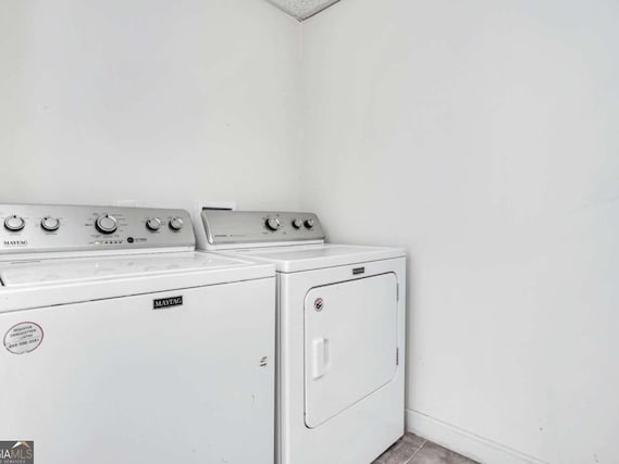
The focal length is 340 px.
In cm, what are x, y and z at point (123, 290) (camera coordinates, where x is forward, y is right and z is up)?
(79, -43, -13)

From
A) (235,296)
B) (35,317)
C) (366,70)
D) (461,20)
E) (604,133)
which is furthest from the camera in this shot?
(366,70)

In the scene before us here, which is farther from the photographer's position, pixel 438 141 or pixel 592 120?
pixel 438 141

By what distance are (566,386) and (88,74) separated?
7.26 feet

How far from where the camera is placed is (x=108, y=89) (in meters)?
1.47

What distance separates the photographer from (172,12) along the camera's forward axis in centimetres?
164

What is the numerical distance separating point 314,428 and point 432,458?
650 millimetres

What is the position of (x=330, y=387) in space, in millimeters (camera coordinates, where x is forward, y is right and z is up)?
(1225, 75, -557)

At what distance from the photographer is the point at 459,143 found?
4.93 ft

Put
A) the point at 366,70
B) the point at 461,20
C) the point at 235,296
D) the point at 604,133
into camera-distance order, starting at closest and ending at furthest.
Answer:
the point at 235,296, the point at 604,133, the point at 461,20, the point at 366,70

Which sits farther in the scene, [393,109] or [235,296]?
[393,109]

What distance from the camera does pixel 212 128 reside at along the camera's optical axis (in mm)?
1799

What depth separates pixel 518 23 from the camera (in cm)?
134

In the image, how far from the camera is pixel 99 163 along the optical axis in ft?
4.77

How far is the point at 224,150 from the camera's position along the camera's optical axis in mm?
1853

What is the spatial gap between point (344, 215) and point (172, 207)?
915mm

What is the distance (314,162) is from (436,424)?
5.04 feet

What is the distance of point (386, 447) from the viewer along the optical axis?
4.94 ft

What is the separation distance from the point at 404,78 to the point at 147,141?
4.15ft

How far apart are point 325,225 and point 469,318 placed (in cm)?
94

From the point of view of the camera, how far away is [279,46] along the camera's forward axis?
2115mm

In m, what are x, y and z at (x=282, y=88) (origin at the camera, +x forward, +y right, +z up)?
(2.14, -0.17, 0.90)

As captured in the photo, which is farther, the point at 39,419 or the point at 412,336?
the point at 412,336
